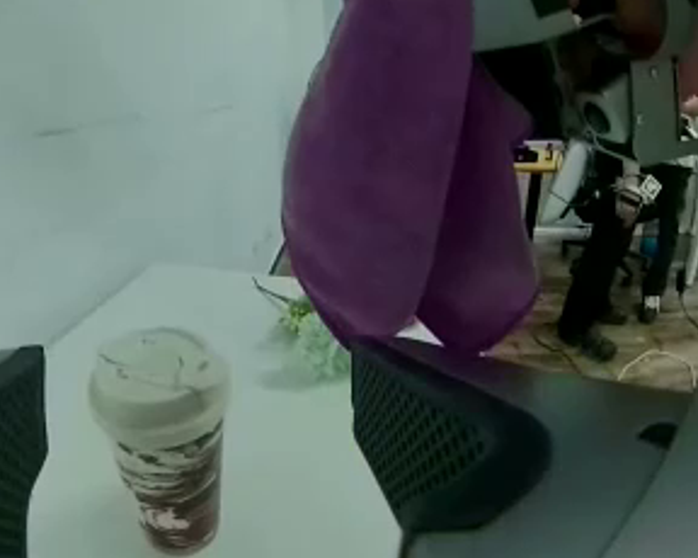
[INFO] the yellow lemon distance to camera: can't see any yellow lemon
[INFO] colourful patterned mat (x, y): colourful patterned mat not visible
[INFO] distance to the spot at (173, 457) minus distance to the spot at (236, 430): -0.19 m
